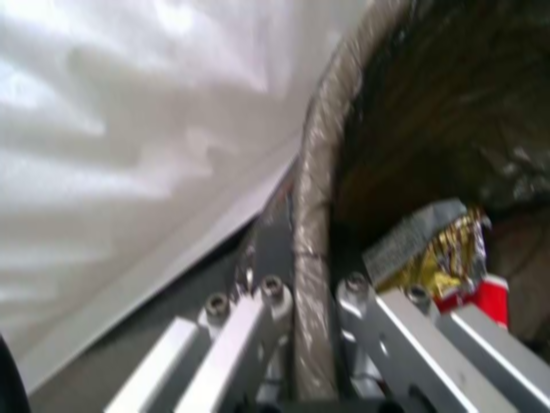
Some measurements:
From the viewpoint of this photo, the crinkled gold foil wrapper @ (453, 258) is 234 mm away.
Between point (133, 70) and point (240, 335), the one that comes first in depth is point (240, 335).
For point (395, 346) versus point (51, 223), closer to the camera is point (395, 346).
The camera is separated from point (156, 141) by 226 mm.
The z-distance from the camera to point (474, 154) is 215 mm.
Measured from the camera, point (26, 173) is 194 mm away.
